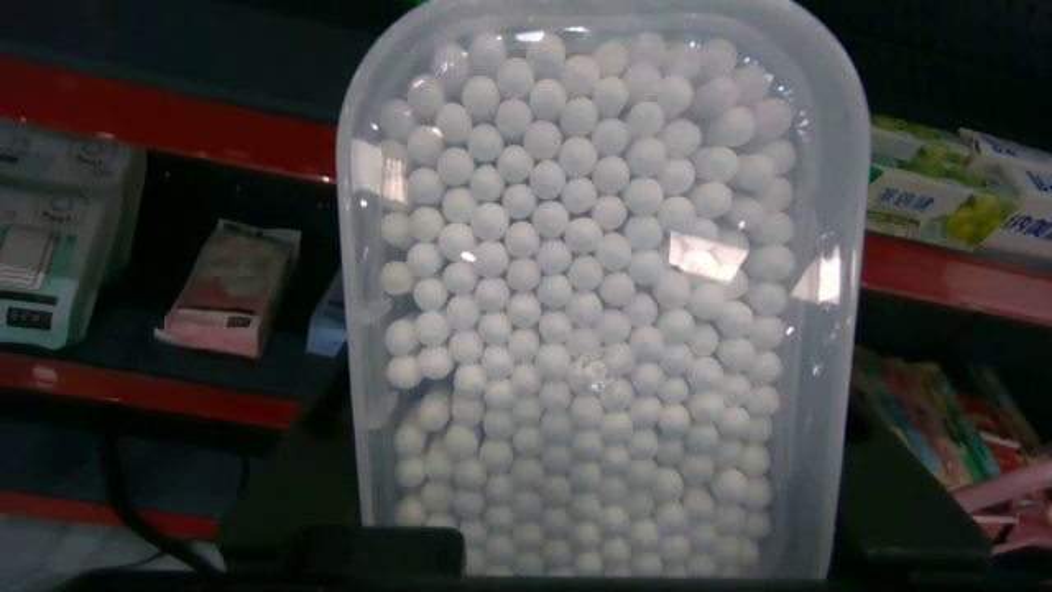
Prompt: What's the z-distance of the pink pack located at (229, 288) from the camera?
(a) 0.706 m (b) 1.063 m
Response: a

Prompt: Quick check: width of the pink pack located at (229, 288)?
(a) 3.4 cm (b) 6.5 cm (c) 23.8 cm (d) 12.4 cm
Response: d

